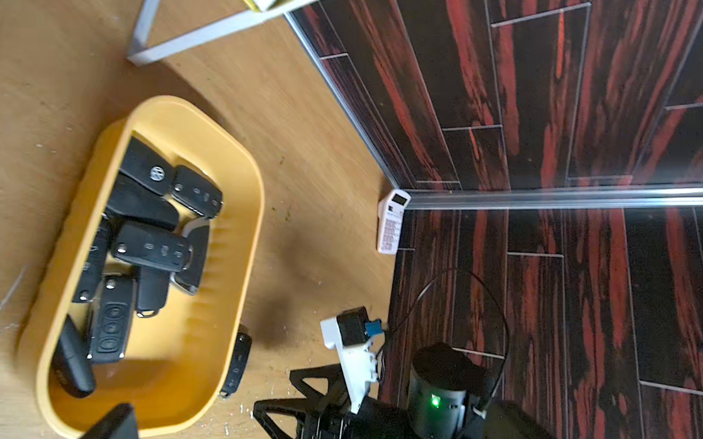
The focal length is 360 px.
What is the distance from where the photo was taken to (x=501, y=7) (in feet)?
1.621

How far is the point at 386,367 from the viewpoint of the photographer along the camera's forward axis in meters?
0.919

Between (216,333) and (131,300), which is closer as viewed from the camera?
(131,300)

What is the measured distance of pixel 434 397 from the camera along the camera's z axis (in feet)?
1.048

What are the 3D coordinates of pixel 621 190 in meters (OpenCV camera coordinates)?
(0.558, -0.058, 0.838)

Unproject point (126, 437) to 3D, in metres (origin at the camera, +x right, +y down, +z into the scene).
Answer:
(-0.052, 0.047, 0.077)

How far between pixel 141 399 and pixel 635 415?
2.735 feet

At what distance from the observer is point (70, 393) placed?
0.242 m

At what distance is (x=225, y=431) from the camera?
42.8 cm

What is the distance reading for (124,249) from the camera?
28.2 centimetres

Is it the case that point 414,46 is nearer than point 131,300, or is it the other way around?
point 131,300

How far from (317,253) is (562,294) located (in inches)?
21.78

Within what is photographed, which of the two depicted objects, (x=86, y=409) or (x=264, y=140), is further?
(x=264, y=140)

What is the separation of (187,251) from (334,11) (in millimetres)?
405

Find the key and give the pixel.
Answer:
[237,363]

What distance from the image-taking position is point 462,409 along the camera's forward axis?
1.046 feet

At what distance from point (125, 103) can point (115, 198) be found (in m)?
0.088

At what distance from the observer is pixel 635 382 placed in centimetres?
74.2
